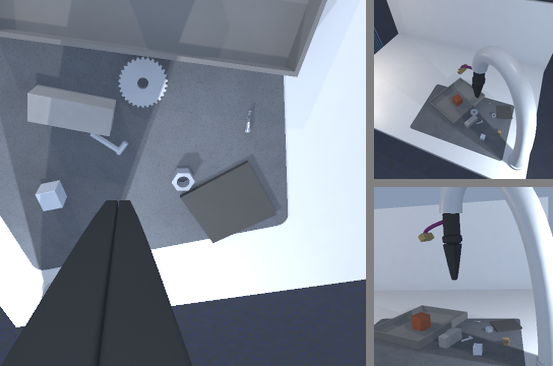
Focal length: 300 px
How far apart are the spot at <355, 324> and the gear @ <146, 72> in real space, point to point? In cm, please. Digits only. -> 195.4
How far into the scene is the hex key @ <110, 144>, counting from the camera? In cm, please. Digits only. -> 35.6
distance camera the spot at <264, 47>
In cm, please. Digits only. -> 32.5
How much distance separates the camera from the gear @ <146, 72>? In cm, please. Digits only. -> 31.7
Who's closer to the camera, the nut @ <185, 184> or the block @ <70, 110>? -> block
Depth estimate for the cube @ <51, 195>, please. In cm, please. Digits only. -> 36.0
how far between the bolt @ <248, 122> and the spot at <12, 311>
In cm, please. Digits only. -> 51.4
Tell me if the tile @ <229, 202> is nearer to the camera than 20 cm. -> No
